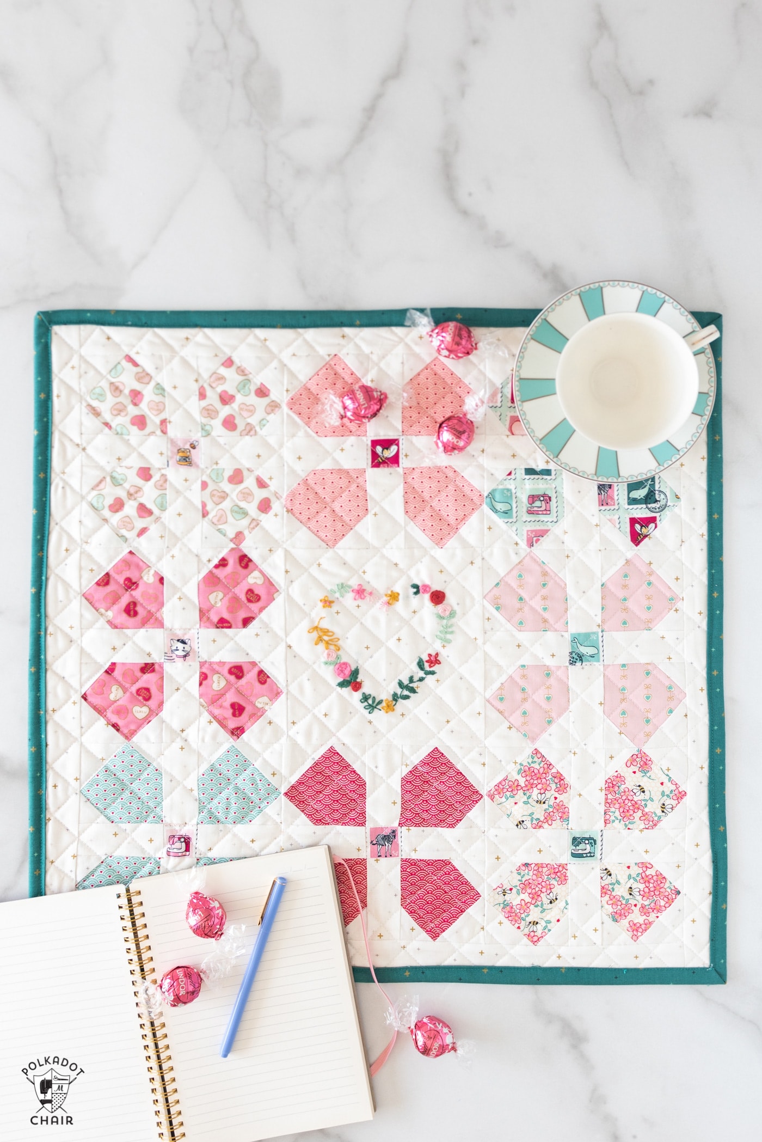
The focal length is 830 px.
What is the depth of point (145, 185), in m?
0.613
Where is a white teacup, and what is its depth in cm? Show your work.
Position in the image: (628, 379)
Opposite edges: (561, 404), (718, 335)
Apparent span = √((718 - 561)² + (404 - 335)²) = 171 px
Physical span ≈ 12.0 cm
Depth = focal length × physical span / apparent span = 830 × 12.0 / 171 = 58.2 cm
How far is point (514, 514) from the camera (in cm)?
61.0
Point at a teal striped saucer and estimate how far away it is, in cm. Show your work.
Position in the image: (550, 405)
Opposite edges: (591, 285), (614, 481)
Apparent span = √((614 - 591)² + (481 - 285)²) = 197 px
Physical span ≈ 13.9 cm
Depth = focal length × physical span / apparent span = 830 × 13.9 / 197 = 58.6 cm
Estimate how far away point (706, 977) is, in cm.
61.5
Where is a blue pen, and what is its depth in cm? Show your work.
Position in the image: (252, 963)
Opposite edges: (222, 1056), (282, 876)
Apparent span = √((282 - 222)² + (1056 - 876)²) = 190 px
Physical span ≈ 13.5 cm
Depth = focal length × physical span / apparent span = 830 × 13.5 / 190 = 59.0 cm
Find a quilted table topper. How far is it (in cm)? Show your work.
Position in the image: (373, 648)
Opposite edges: (37, 425), (721, 876)
Apparent span = √((721 - 37)² + (876 - 425)²) = 819 px
Physical span ≈ 60.3 cm
Depth = focal length × physical span / apparent span = 830 × 60.3 / 819 = 61.1 cm
